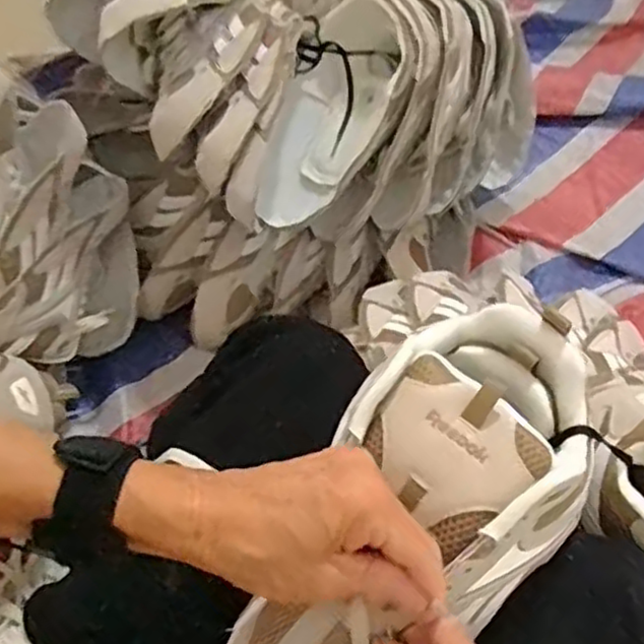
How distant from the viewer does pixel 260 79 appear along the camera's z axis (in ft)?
2.442

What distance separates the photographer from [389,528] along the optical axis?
28.4cm

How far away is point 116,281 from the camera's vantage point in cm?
82.7

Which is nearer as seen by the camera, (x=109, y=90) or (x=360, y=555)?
(x=360, y=555)

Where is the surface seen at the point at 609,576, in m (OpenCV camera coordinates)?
(0.169, 0.149, 0.398)

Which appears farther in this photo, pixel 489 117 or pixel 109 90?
pixel 109 90

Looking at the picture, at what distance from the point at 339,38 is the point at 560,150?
40.7 cm

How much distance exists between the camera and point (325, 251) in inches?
32.25

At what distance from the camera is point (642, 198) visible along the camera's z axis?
99.8cm

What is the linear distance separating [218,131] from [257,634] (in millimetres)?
503

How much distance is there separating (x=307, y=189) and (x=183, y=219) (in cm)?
14.4

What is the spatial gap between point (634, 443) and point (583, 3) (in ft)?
3.313

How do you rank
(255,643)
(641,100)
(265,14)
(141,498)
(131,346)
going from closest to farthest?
(141,498)
(255,643)
(265,14)
(131,346)
(641,100)

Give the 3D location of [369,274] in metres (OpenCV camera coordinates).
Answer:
(0.056, -0.052, 0.849)

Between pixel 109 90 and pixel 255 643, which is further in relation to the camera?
pixel 109 90

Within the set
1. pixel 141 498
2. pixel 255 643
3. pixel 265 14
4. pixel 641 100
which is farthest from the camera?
pixel 641 100

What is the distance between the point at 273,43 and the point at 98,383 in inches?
16.32

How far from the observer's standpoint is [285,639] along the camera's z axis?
0.330m

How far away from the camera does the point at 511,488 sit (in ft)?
1.044

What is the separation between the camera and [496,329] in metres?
0.386

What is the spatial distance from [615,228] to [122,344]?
2.146 feet

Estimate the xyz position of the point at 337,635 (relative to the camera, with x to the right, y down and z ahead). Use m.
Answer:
(0.007, 0.149, 0.325)

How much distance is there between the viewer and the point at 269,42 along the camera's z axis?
0.754 meters
